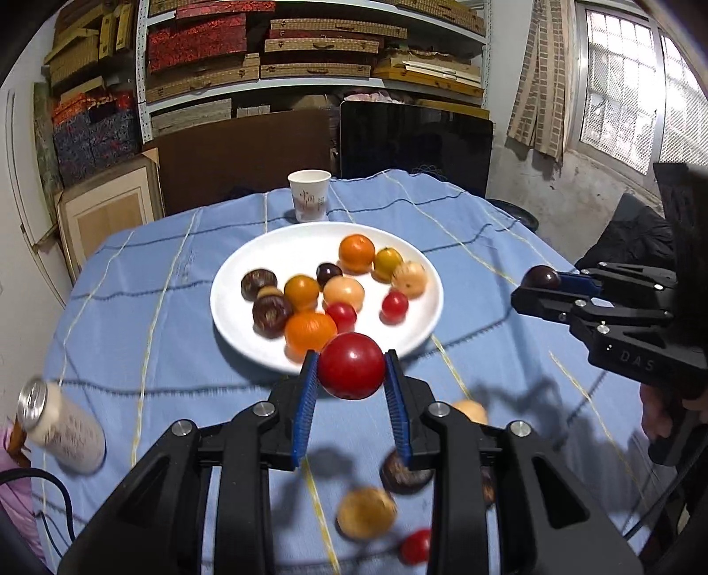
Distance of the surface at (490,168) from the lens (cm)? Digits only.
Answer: 153.0
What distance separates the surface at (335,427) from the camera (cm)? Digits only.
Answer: 20.3
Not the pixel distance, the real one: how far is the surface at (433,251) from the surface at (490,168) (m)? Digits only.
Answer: 1.587
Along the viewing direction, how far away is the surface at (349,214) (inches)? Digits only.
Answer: 19.4
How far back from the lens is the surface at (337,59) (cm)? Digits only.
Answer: 93.9
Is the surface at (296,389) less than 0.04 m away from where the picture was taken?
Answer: no
